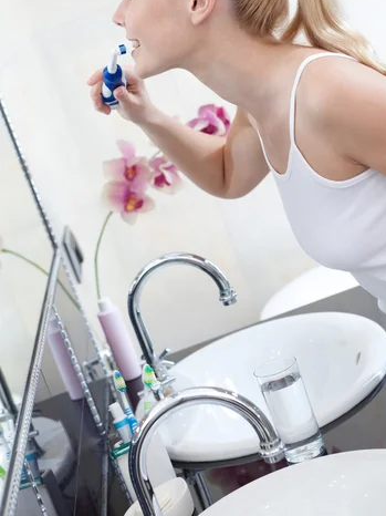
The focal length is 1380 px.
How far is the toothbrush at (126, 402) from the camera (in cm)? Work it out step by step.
Edges: (115, 370), (134, 432)
Actual span across the view ≈ 9.8 cm
Span in the image = √((134 − 115)² + (432 − 370)²) = 65 px
Depth = focal length × actual span ÷ span in the image = 1380 × 9.8 ÷ 65 = 208.1 cm
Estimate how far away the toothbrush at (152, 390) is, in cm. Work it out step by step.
Edges: (146, 363), (148, 411)
Actual span across the view ≈ 7.3 cm
Span in the image = √((148 − 146)² + (411 − 363)²) = 48 px
Depth = focal length × actual span ÷ span in the image = 1380 × 7.3 ÷ 48 = 209.9 cm
